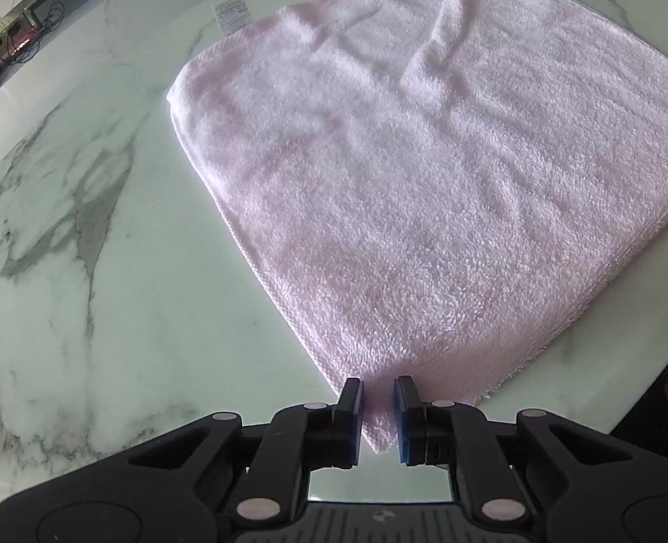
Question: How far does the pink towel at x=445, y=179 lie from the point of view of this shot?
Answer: 20.4 cm

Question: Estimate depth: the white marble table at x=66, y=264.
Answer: 26.0 cm

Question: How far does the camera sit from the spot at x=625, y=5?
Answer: 27.1 cm

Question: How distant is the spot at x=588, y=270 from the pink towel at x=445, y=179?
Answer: 8.5 cm

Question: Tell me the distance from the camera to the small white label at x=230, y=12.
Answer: 29.3 cm

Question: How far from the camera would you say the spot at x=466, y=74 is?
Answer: 24.7 cm

